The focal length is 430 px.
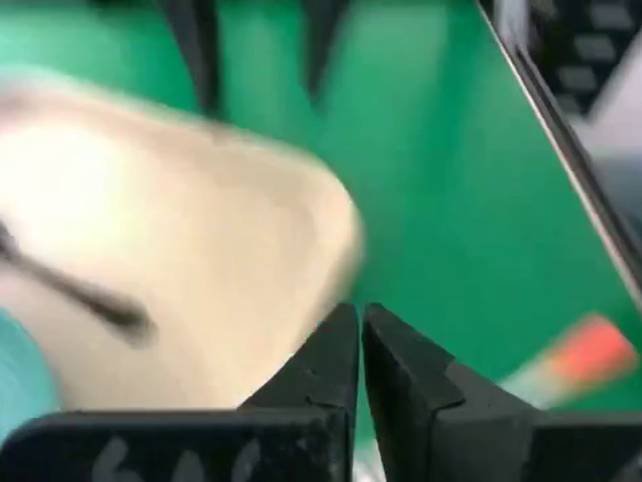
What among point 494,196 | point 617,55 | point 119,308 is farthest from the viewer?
point 617,55

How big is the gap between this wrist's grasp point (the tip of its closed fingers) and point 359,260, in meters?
0.20

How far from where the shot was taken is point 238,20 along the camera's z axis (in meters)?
0.48

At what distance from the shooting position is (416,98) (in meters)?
0.41

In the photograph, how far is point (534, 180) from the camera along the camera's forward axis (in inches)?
13.89

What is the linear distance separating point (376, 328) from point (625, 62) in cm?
65.4

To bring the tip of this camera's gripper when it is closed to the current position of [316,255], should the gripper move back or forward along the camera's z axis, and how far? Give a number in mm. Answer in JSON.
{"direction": "forward", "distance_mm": 185}

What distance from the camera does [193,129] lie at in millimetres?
326

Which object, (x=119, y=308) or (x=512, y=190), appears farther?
(x=512, y=190)

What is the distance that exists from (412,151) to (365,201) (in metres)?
0.07

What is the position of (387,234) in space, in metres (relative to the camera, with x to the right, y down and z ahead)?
(0.049, -0.004, 0.319)

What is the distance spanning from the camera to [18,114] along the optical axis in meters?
0.37

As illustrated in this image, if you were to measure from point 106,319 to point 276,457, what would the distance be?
0.27m

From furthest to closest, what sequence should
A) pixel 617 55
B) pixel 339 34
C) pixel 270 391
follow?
pixel 617 55
pixel 339 34
pixel 270 391

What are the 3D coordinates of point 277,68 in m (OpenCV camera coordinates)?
(-0.043, -0.168, 0.424)

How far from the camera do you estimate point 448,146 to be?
0.37m

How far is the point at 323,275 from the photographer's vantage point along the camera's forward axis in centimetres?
27.1

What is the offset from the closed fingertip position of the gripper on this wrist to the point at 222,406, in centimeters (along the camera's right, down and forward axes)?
(-6.5, 7.2, 13.0)

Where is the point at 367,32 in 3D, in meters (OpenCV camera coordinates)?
(0.050, -0.227, 0.473)

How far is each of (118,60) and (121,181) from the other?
171 mm

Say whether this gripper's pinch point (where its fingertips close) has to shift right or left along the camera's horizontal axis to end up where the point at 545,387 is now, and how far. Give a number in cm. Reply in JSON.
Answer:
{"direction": "right", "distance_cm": 12.3}

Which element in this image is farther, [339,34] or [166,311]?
[166,311]

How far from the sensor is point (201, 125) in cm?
37.5

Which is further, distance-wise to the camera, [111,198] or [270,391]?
[111,198]

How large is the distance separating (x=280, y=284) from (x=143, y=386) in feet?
0.33

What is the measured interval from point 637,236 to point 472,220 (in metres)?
0.12

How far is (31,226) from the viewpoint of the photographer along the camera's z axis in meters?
0.30
